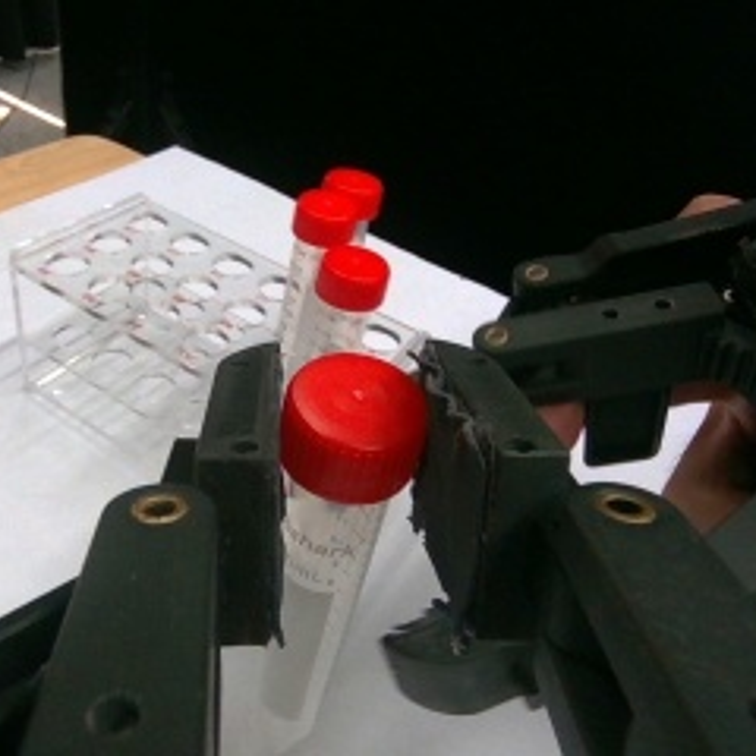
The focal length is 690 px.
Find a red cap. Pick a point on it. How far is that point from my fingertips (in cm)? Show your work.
Where the fingertips would meet: pixel (344, 424), depth ≈ 11.4 cm
Red cap: pixel (348, 285), depth ≈ 19.3 cm
Forward = object depth − fingertip depth = 19.3 − 11.4 = 7.9 cm
Right of the fingertips ≈ 0.8 cm
Down from the fingertips ≈ -3.4 cm
Straight-line distance = √(forward² + right² + down²) = √(7.9² + 0.8² + (-3.4)²) = 8.6 cm
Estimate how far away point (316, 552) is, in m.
0.103
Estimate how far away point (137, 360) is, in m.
0.334
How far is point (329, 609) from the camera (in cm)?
11.4
